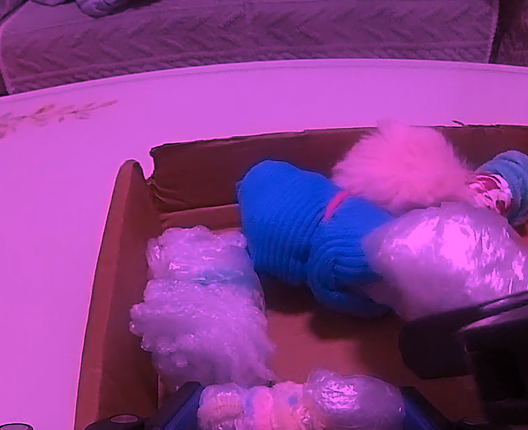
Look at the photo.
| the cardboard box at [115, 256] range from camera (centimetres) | 18.1 |
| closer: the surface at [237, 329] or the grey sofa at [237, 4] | surface at [237, 329] |
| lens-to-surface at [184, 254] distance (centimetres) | 18.7 |
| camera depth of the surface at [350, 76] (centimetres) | 42.5 |
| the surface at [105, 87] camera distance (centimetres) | 44.4 |
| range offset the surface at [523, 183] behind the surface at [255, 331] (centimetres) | 6.7 |
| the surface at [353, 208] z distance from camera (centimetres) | 20.0 |
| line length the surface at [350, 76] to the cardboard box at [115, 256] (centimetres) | 30.7 |
